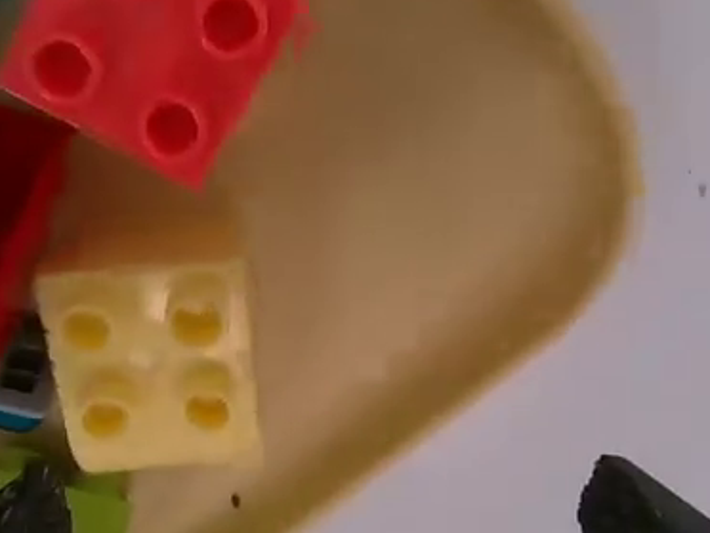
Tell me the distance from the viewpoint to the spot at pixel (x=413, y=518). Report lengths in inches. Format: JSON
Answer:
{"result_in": 6.6}
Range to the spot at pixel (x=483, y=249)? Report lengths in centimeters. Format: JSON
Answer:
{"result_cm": 14.0}
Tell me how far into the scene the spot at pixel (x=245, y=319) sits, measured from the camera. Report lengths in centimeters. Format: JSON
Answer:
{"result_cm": 12.2}
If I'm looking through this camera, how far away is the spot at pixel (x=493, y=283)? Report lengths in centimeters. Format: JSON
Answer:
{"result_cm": 14.4}
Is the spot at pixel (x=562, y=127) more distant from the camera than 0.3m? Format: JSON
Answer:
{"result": false}
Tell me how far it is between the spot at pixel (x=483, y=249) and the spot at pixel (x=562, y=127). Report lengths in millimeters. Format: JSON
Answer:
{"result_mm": 26}
